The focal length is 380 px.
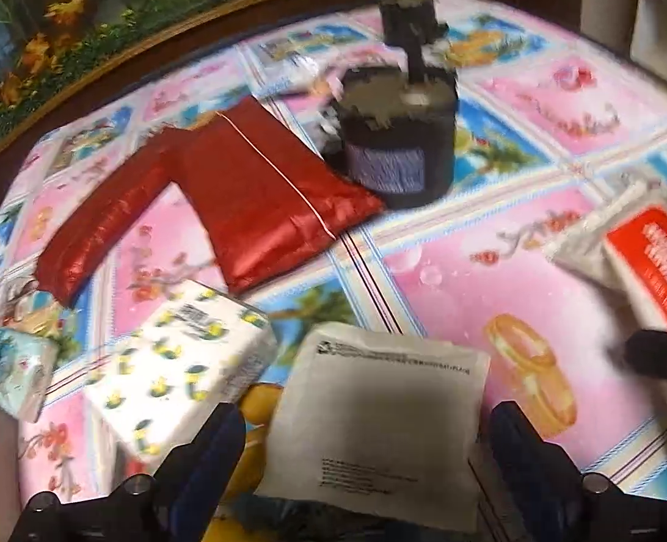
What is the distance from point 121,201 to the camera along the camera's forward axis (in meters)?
0.235

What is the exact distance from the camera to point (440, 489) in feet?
0.359

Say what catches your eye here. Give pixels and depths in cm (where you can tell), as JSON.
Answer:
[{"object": "red bags", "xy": [263, 205], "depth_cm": 18.5}, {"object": "white pouch", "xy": [379, 425], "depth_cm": 12.8}, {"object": "black motor", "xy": [397, 144], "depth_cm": 15.8}, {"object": "tissue pack", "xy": [184, 370], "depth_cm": 12.7}, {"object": "small teal pack", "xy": [19, 370]}]

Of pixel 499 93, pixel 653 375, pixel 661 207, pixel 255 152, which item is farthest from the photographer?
pixel 499 93

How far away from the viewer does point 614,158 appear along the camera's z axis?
192 mm

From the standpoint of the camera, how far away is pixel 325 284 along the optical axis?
6.84 inches

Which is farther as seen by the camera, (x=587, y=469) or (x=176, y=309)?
(x=176, y=309)

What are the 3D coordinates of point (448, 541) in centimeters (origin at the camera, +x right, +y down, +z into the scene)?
(3.7, 9.0, 9.7)

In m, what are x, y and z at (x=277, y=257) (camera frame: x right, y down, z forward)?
(-0.026, -0.007, 0.177)

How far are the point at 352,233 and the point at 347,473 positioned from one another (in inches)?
4.49

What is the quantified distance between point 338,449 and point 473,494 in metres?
0.052

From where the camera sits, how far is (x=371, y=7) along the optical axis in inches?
19.42

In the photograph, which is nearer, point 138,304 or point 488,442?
point 488,442

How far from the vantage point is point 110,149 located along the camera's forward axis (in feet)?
1.147

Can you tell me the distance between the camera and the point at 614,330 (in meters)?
0.128

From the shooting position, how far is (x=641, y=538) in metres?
0.041

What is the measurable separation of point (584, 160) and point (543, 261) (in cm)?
9.9

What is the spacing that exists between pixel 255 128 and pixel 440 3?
1.278 ft
